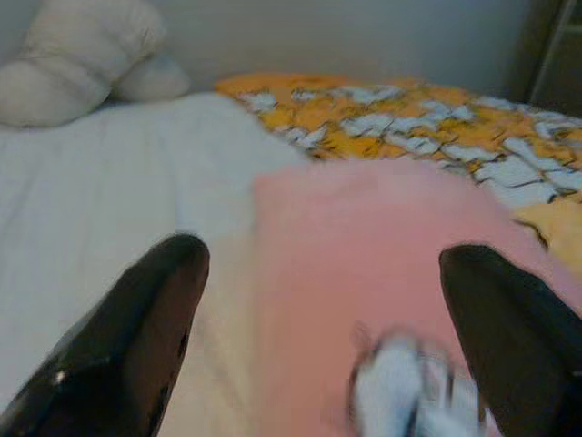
What's the depth of the point at x=346, y=217 in this frame? Answer in a sentence. Answer: The point at x=346, y=217 sits about 26.6 cm away.
What's the depth of the pink pillow at x=383, y=274 in this frame? Answer in a sentence. Answer: The pink pillow at x=383, y=274 sits about 21.1 cm away.
What's the depth of the point at x=117, y=196 in this frame? Answer in a sentence. Answer: The point at x=117, y=196 sits about 54.1 cm away.
What's the depth of the point at x=55, y=234 in this frame? Answer in a sentence. Answer: The point at x=55, y=234 sits about 45.6 cm away.
What's the depth of the point at x=310, y=128 in this frame? Answer in a sentence. Answer: The point at x=310, y=128 sits about 81.7 cm away.
What's the depth of the point at x=380, y=286 in this frame? Answer in a sentence. Answer: The point at x=380, y=286 sits about 20.4 cm away.
